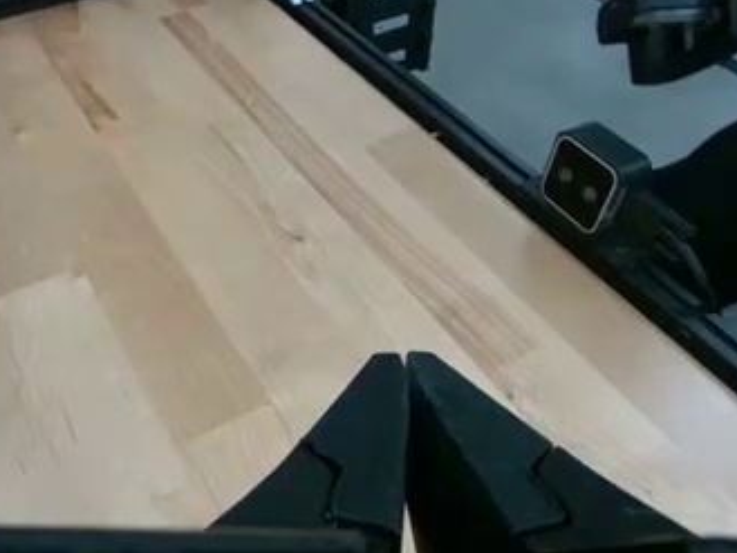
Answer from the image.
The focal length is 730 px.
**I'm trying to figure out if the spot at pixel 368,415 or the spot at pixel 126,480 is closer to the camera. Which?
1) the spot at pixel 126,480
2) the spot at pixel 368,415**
2) the spot at pixel 368,415

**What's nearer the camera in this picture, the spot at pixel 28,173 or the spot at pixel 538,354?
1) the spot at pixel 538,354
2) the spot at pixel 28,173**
1) the spot at pixel 538,354

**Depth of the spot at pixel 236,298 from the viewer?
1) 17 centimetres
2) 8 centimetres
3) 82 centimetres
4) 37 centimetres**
4) 37 centimetres

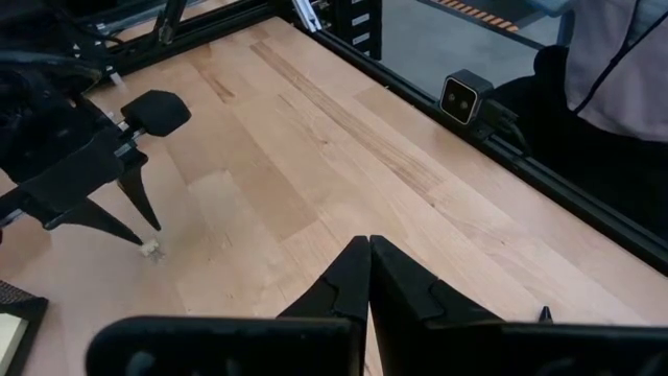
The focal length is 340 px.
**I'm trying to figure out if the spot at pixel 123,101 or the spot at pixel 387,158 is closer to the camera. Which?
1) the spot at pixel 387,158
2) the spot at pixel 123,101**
1) the spot at pixel 387,158

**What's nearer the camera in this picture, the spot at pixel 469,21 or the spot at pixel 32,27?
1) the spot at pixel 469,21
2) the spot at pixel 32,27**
2) the spot at pixel 32,27

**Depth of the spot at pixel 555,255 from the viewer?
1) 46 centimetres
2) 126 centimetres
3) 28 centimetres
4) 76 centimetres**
3) 28 centimetres

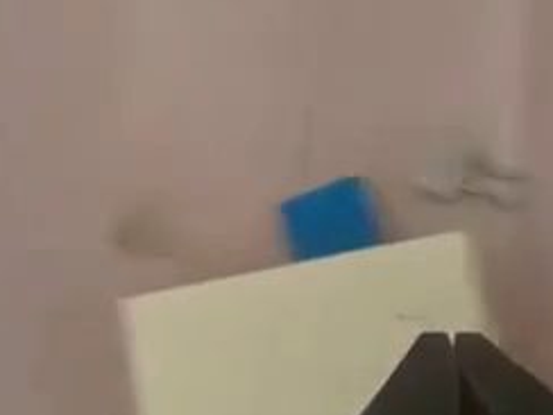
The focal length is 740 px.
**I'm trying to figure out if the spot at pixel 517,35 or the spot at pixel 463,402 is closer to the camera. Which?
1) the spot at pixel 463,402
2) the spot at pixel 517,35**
1) the spot at pixel 463,402

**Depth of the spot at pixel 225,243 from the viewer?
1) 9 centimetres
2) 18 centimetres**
2) 18 centimetres

